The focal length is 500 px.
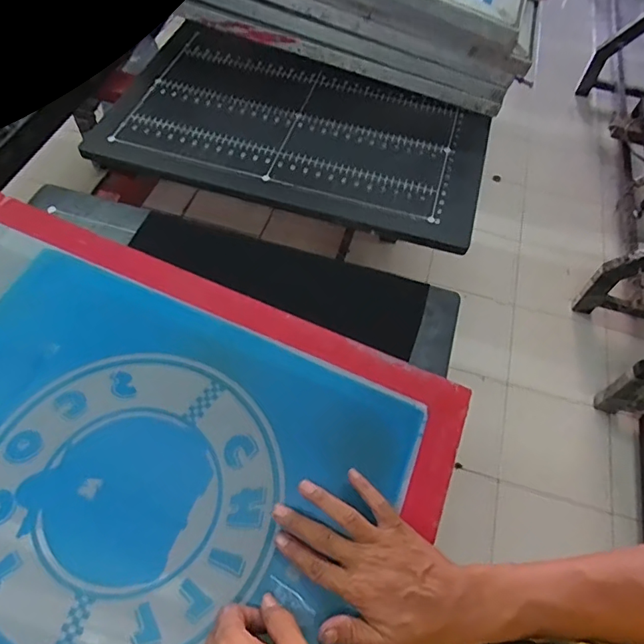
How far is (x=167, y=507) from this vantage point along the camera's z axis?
0.445 metres

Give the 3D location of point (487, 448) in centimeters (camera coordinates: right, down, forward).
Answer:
(48.8, 37.2, 146.2)

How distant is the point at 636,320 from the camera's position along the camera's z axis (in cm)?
166.4

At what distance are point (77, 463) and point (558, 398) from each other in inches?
58.15

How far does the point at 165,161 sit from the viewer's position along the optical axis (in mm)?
770

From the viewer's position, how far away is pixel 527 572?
392mm

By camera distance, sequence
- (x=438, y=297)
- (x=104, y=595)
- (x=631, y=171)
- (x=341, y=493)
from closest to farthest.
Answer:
1. (x=104, y=595)
2. (x=341, y=493)
3. (x=438, y=297)
4. (x=631, y=171)

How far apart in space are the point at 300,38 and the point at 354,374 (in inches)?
25.03

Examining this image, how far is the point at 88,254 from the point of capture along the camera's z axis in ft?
1.844

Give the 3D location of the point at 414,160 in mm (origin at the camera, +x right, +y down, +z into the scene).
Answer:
(150, -263, 808)

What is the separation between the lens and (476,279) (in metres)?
1.719

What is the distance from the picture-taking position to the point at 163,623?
1.310 ft

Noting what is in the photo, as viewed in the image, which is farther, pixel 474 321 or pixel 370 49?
pixel 474 321

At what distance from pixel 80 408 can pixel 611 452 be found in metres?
1.535

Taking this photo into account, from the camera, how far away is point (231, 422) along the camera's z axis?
1.609 ft

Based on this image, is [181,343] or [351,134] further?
[351,134]

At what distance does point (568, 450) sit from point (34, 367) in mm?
1472

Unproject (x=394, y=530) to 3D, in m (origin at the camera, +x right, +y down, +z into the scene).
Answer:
(0.064, 0.182, 0.435)

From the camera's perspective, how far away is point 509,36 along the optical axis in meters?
0.734

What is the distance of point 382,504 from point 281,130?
0.617 meters

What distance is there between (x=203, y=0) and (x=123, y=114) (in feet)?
0.822

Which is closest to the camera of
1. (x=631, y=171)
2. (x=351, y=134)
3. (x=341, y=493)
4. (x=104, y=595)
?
(x=104, y=595)
